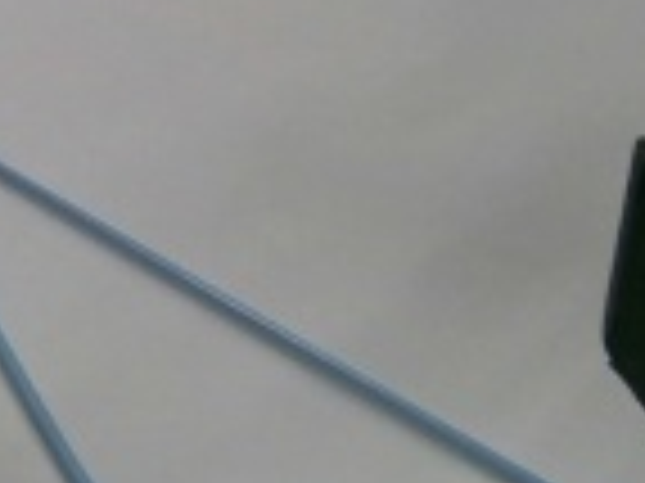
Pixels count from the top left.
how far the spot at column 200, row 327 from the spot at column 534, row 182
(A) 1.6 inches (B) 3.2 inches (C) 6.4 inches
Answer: C
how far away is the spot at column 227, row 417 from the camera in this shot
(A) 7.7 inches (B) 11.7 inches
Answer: B
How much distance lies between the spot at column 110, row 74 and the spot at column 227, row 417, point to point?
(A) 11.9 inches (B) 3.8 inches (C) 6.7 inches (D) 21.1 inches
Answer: C
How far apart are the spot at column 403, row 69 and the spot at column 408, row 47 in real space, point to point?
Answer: 0.8 inches.
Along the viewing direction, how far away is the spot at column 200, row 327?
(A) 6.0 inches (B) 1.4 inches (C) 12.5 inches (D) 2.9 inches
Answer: C
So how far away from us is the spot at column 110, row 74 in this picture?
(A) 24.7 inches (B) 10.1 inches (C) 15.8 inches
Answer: C
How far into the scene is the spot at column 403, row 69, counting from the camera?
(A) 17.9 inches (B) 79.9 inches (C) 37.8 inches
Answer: A
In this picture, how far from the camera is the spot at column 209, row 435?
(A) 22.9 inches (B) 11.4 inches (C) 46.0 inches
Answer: B
